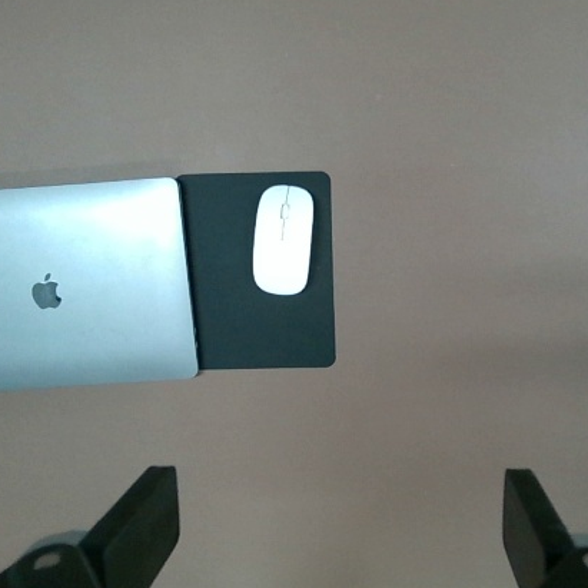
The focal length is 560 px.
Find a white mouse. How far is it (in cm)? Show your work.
Location: (282, 235)
Edges: (278, 294), (287, 184)
Span in pixels = sqrt((287 - 278)^2 + (294 - 184)^2) = 110 px
True span ≈ 11.5 cm
Distance = focal length * true span / span in pixels = 560 * 11.5 / 110 = 58.5 cm
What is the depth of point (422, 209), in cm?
58.3
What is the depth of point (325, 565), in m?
0.63
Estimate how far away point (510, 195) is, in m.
0.58
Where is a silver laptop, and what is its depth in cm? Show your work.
Location: (47, 285)
Edges: (42, 188), (56, 384)
Span in pixels = sqrt((56 - 42)^2 + (384 - 188)^2) = 196 px
True span ≈ 20.9 cm
Distance = focal length * true span / span in pixels = 560 * 20.9 / 196 = 59.7 cm
